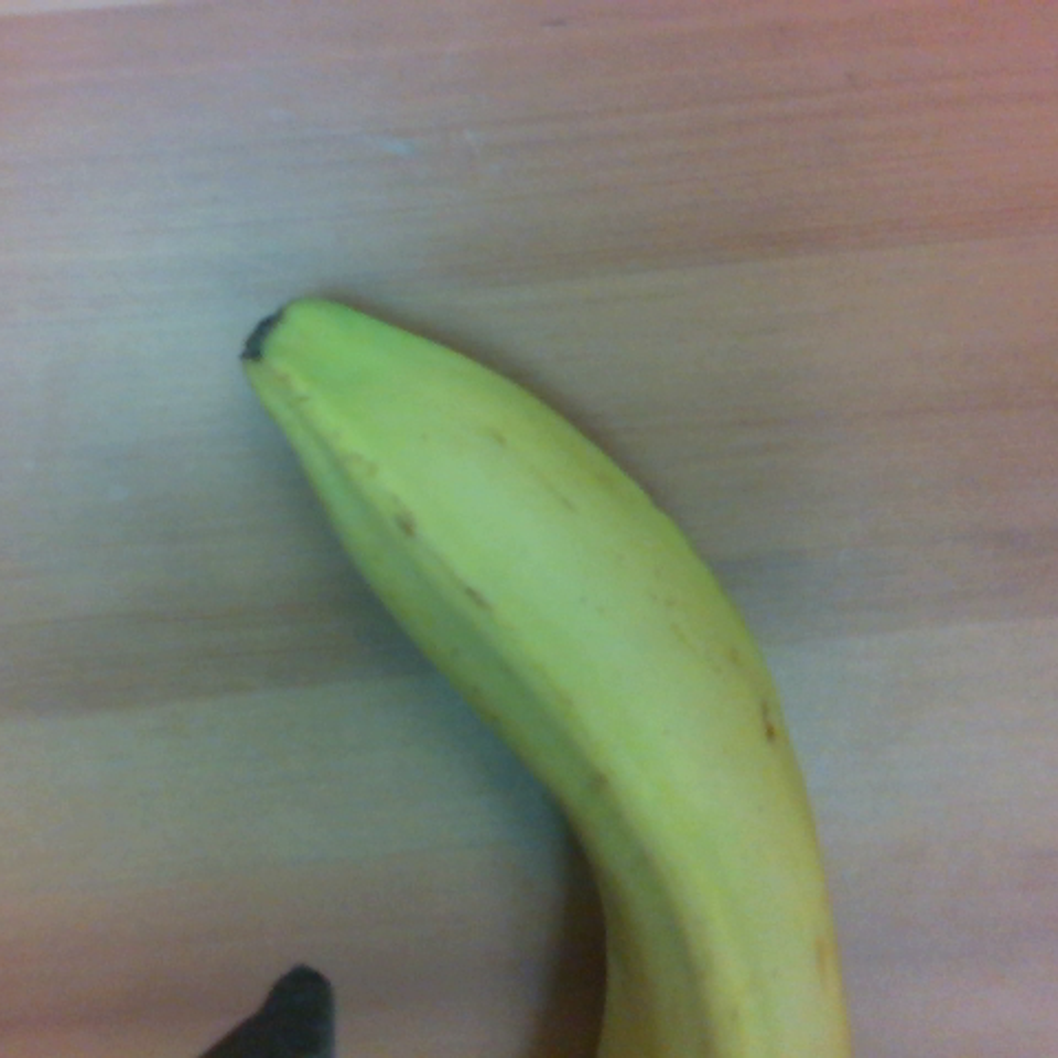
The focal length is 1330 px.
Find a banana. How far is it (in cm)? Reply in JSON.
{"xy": [556, 596], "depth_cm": 14.1}
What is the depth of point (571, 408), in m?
0.168
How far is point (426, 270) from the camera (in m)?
0.164
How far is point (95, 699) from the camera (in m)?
0.173
